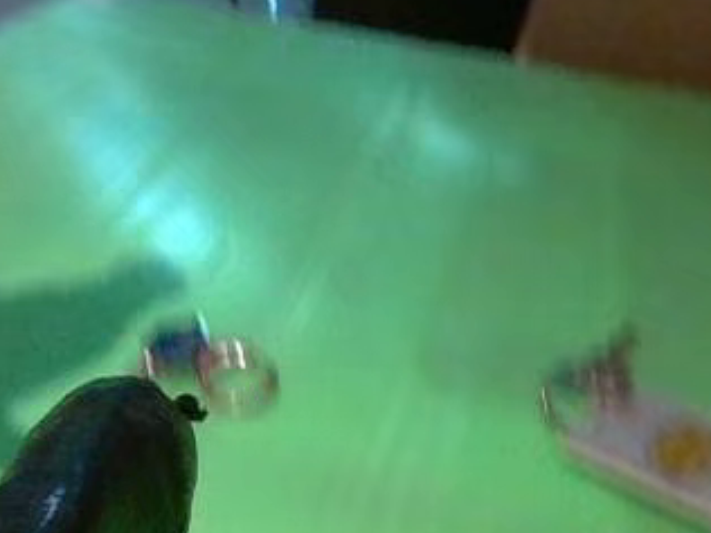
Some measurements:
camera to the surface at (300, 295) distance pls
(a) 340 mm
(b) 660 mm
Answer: (a) 340 mm
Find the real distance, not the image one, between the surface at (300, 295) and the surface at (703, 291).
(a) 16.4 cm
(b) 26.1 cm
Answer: (a) 16.4 cm
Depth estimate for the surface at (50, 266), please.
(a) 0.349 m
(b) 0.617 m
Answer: (a) 0.349 m
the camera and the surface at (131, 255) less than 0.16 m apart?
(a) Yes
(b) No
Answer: (b) No
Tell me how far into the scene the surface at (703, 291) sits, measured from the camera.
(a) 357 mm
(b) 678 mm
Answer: (a) 357 mm
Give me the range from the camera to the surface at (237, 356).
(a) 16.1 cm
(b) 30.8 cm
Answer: (b) 30.8 cm
